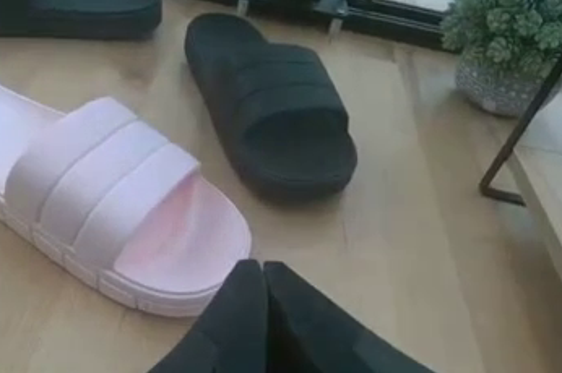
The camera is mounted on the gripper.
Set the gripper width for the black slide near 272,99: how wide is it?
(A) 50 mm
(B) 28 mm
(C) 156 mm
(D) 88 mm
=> (D) 88 mm
